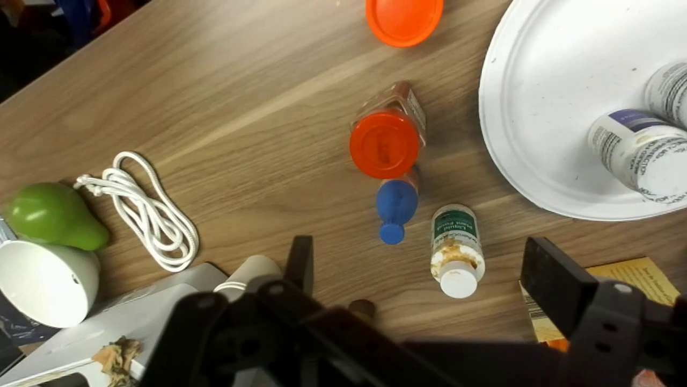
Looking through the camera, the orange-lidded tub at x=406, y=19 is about 0.265m away.
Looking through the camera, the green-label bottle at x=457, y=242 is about 0.307m away.
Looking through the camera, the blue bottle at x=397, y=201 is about 0.294m away.
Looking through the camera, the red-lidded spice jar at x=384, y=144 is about 0.247m away.
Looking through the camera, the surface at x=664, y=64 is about 0.289m away.
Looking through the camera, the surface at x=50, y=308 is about 0.467m away.
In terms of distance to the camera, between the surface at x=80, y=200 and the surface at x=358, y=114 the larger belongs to the surface at x=80, y=200.
